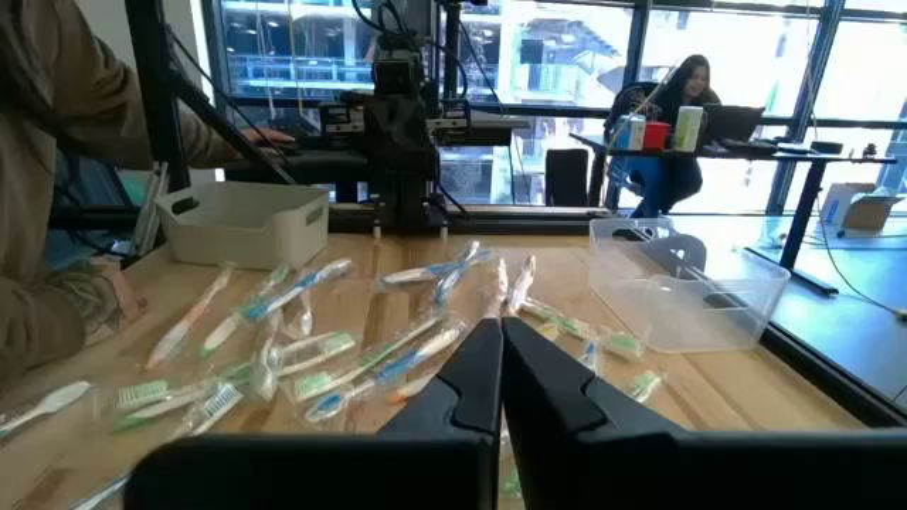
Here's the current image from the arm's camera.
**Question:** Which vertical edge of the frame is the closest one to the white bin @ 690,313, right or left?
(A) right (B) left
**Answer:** (A)

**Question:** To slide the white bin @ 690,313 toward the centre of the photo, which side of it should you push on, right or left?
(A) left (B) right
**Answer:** (B)

